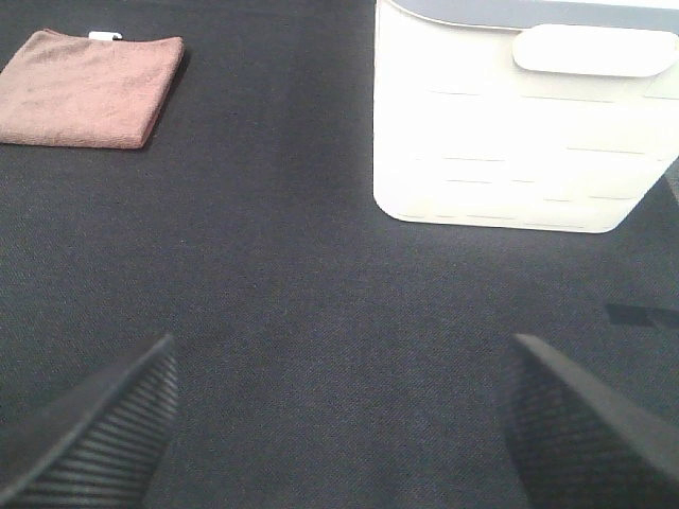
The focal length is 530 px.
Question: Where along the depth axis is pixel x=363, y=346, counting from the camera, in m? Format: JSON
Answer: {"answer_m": 0.389}

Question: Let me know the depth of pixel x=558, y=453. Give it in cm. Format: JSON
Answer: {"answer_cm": 9.9}

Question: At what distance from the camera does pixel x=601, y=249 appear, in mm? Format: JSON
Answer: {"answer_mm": 454}

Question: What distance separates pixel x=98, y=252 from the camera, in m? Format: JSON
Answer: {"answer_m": 0.431}

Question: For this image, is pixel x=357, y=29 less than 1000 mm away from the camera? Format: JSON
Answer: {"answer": true}

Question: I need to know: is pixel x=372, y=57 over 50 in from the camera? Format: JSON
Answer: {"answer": false}

